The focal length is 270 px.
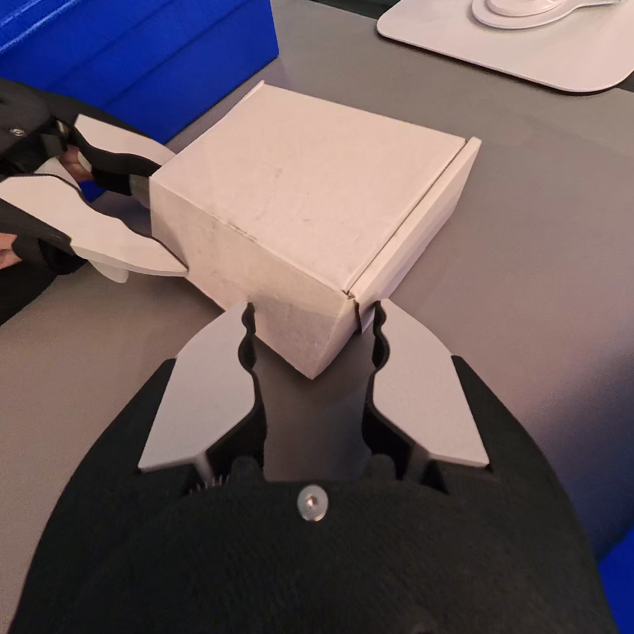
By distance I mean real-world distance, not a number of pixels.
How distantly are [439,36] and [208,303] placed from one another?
0.320 m

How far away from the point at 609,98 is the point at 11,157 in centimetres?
38.1

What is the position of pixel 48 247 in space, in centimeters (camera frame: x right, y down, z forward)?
(-15.9, -4.1, 15.7)

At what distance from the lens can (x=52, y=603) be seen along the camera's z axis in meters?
0.042

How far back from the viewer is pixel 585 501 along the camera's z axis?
0.116 metres

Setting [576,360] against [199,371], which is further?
[576,360]

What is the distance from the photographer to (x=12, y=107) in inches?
5.83

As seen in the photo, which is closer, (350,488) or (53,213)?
(350,488)

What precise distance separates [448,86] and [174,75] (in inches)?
9.57

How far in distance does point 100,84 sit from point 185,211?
17.2cm

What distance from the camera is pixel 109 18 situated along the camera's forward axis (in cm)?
19.3

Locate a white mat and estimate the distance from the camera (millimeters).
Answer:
(515, 52), 219 millimeters

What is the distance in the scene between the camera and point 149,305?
8.01 inches

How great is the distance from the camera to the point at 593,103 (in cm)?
19.1

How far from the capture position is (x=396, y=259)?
130mm

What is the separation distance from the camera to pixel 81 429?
0.176 meters

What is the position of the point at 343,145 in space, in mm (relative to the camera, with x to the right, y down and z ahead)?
(15, -96, 150)

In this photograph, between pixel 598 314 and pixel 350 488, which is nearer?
pixel 350 488
